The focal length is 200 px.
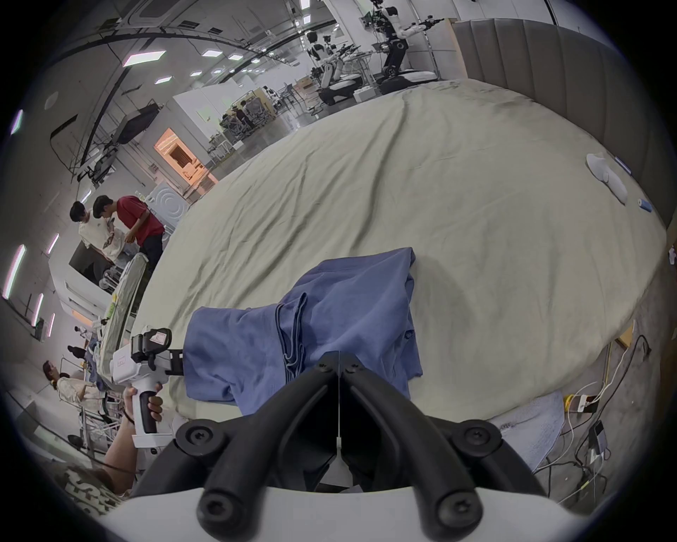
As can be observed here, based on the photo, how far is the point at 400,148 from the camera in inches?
14.64

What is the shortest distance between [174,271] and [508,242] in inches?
36.13

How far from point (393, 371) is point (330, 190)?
0.342 m

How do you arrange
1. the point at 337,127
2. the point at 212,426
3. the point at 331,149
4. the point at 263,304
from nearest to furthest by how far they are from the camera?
the point at 212,426 → the point at 263,304 → the point at 331,149 → the point at 337,127

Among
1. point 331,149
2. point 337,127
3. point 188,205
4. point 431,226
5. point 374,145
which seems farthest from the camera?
point 188,205

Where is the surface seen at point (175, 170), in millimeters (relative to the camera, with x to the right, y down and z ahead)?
(-5553, -3458, 4785)

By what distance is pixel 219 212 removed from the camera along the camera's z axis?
644 millimetres

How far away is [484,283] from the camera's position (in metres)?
0.180

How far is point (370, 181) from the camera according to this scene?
345 millimetres

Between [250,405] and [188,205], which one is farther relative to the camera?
[188,205]

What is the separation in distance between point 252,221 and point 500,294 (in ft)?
1.650

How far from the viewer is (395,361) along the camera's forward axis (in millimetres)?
169

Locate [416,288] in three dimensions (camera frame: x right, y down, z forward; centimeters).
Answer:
(8.7, 1.9, 21.2)

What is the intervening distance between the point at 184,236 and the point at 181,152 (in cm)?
706.8

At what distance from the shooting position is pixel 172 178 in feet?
15.961

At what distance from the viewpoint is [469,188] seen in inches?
9.80

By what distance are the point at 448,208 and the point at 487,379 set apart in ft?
0.724

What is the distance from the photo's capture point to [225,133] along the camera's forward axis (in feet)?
15.234

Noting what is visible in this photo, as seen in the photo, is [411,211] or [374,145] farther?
[374,145]

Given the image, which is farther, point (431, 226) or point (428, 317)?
point (431, 226)

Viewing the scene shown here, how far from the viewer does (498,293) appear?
6.60 inches

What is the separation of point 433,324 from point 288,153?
0.740m

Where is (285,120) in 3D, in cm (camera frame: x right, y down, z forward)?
(-132.7, -376.0, 397.4)
